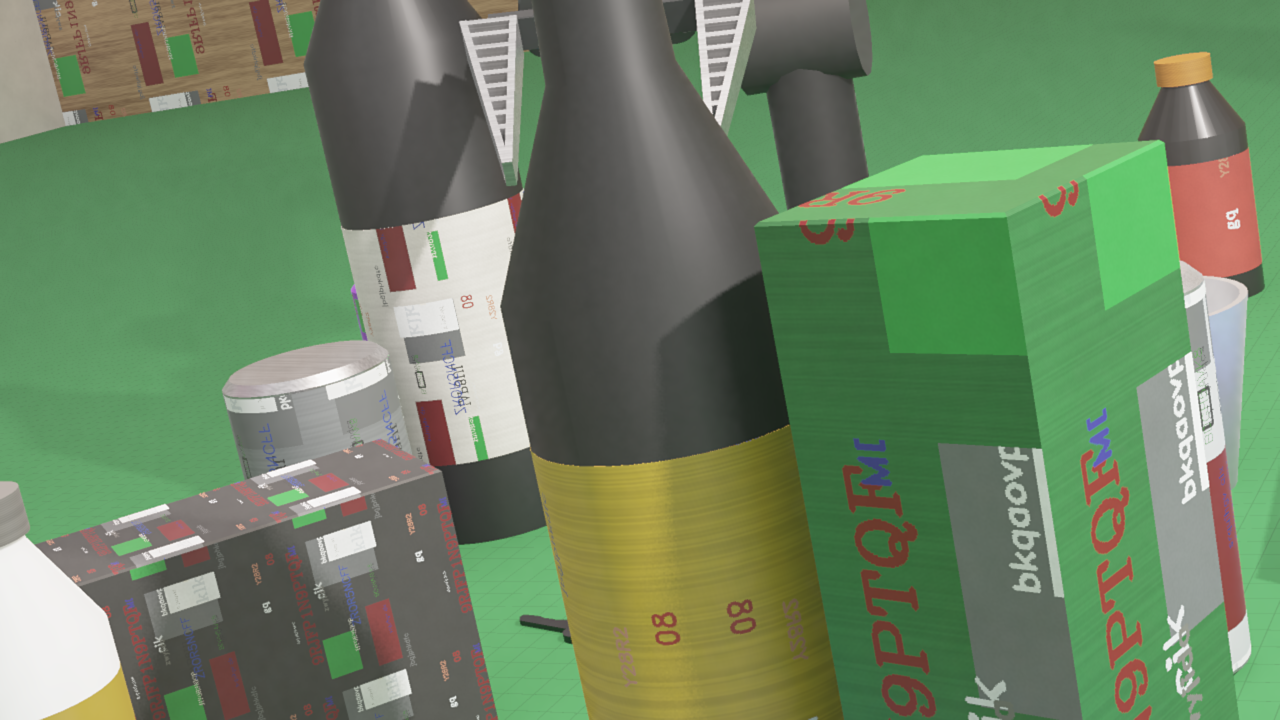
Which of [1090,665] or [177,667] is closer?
[1090,665]

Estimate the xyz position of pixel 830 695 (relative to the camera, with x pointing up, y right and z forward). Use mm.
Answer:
(-82, 46, 464)

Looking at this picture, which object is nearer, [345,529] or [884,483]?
[884,483]

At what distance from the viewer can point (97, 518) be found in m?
1.077

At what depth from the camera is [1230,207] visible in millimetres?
1043

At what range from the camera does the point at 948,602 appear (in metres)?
0.403

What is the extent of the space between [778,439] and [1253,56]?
1.669 metres

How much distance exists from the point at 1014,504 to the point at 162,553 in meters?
0.339

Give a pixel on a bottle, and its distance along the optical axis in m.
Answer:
[1206,172], 1.037 m

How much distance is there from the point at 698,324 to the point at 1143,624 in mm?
118

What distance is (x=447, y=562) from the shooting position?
0.666m

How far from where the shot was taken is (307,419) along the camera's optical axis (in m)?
0.803

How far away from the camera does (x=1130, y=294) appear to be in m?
0.400

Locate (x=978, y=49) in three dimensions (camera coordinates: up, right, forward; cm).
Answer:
(41.4, 45.1, 253.4)

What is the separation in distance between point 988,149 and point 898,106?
42.0 centimetres

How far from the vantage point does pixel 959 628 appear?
1.324 feet

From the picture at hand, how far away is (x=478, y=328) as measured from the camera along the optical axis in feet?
2.873

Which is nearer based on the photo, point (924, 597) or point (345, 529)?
point (924, 597)
